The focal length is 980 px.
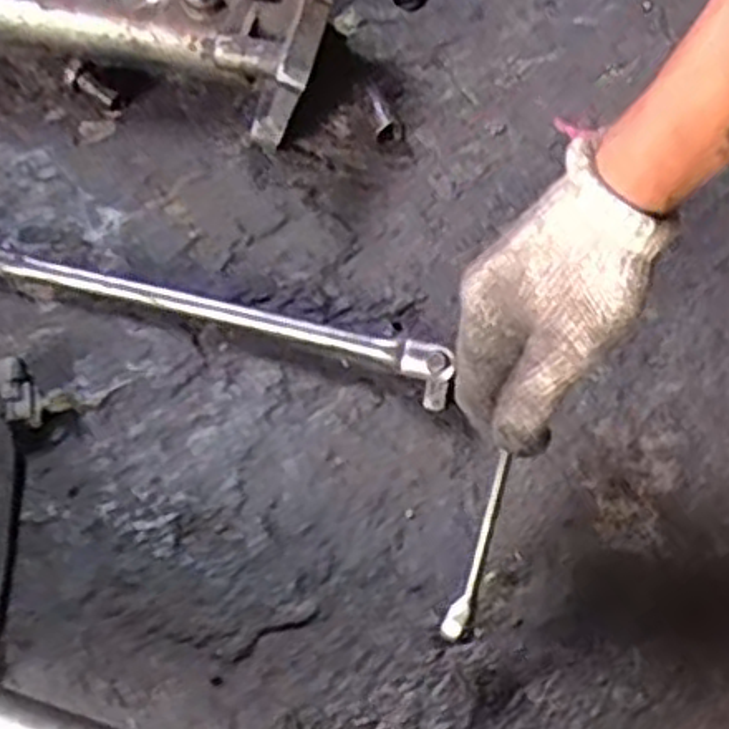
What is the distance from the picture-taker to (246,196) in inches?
25.49

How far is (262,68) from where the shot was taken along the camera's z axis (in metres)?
0.632

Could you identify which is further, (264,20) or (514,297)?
(264,20)

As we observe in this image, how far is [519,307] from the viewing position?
43.2 cm

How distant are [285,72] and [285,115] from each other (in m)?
0.037

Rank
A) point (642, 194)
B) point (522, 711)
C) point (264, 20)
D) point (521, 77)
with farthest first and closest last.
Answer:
point (521, 77) → point (264, 20) → point (522, 711) → point (642, 194)

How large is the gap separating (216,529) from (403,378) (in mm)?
135

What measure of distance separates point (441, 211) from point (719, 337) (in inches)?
7.65

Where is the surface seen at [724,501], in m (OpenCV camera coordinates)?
(0.201, 0.076, 0.531)

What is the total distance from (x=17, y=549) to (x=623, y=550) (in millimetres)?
318

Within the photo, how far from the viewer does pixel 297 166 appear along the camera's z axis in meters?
0.664

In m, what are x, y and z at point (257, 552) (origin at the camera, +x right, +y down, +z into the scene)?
(-0.055, 0.099, 0.520)

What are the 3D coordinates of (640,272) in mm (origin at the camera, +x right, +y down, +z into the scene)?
(120, -40, 422)

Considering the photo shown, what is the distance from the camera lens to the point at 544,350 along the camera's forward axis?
0.431 metres

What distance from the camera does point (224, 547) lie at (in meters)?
0.521

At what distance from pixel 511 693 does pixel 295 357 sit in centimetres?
22.5

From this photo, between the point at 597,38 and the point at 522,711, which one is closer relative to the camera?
the point at 522,711

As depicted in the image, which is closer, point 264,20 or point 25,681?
point 25,681

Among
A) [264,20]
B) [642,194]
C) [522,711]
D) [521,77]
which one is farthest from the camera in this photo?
[521,77]

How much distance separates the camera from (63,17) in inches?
26.01

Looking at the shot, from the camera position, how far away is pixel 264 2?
2.136ft

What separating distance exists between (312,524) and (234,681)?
0.296 ft

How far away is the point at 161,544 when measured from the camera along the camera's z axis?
0.523m
